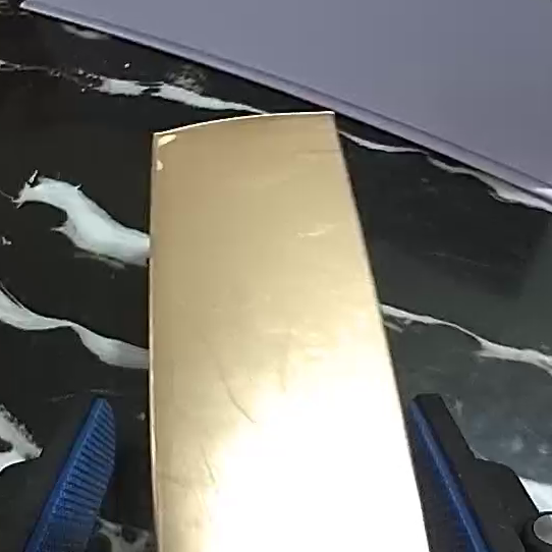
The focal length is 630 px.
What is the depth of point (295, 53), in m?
0.180
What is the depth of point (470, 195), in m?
0.164
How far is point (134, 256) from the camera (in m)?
0.163
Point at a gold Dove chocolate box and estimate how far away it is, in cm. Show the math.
Position in the image: (281, 391)
Endpoints: (149, 435), (399, 398)
Size in the image = sqrt((399 - 149)**2 + (435 - 398)**2) = 253 px
Real size ~ 4.2 cm
Depth = focal length * real size / size in the image = 630 * 4.2 / 253 = 10.5 cm
